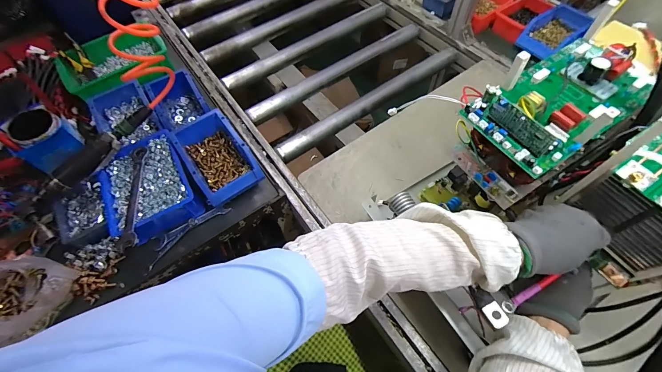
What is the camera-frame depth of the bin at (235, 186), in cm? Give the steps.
Opposite edges: (195, 120), (240, 193)
True span parallel to the image plane ≈ 17.9 cm
Apparent span = √((240 - 195)² + (193 - 120)²) = 86 px
Focal length ≈ 300 px
Distance from the camera = focal length × true span / apparent span = 300 × 17.9 / 86 = 62.4 cm
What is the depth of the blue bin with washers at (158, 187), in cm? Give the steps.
Opposite edges: (104, 216), (186, 175)
True span parallel to the image plane ≈ 18.1 cm
Apparent span = √((186 - 104)² + (216 - 175)²) = 92 px
Distance from the camera = focal length × true span / apparent span = 300 × 18.1 / 92 = 59.0 cm
